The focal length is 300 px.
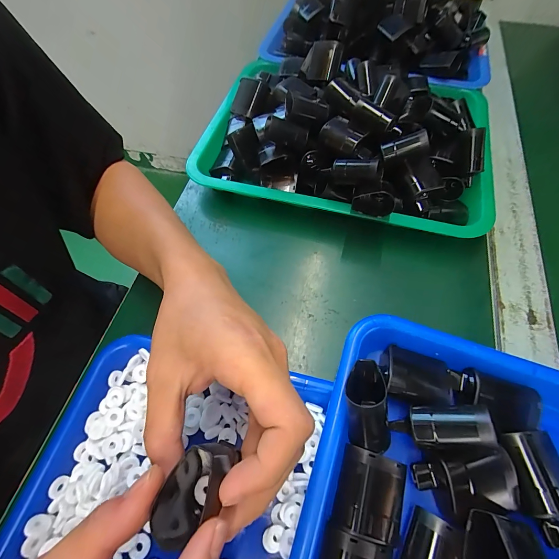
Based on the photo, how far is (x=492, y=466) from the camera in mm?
182

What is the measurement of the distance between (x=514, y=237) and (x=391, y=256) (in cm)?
13.8

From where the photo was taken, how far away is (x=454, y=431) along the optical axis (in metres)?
0.167

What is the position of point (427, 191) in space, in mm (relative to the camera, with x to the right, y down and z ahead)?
(147, -87, 293)

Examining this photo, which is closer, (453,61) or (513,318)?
(513,318)

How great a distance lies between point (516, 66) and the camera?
0.682 metres

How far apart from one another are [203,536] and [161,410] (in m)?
0.055

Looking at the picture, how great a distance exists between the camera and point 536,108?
721 mm

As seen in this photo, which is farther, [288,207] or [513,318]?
[288,207]

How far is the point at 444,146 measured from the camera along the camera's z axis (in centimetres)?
32.8

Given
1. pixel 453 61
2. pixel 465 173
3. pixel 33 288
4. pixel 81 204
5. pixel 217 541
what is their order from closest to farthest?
pixel 217 541 < pixel 33 288 < pixel 81 204 < pixel 465 173 < pixel 453 61

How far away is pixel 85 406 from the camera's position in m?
0.229

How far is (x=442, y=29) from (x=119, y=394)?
22.99 inches

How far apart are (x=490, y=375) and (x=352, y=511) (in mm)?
128

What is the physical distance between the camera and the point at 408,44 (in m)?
0.424

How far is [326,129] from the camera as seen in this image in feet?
1.012

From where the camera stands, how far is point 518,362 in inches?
7.96

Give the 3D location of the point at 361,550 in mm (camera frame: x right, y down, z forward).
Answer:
(43, 143, 156)

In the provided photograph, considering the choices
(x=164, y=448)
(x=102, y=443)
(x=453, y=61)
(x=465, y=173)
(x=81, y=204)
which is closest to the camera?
(x=164, y=448)

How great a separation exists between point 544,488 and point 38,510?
0.313 meters

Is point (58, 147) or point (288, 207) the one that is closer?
point (58, 147)

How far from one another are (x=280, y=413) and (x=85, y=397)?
0.192 metres

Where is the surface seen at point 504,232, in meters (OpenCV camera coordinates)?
(0.246, -0.052, 0.323)
